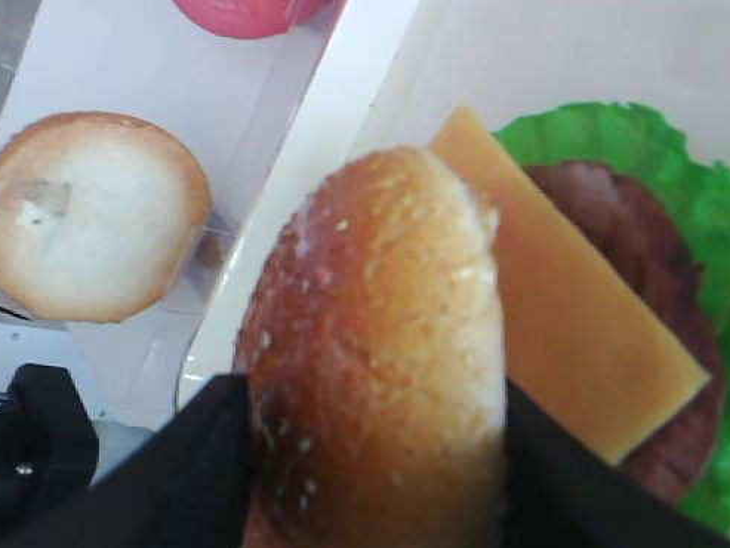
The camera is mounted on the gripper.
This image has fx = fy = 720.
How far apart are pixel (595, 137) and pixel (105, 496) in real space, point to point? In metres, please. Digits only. 0.137
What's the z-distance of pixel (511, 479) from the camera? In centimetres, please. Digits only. 10.1
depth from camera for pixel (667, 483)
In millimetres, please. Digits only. 136
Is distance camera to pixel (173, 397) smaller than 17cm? no
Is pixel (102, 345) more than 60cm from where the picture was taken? no
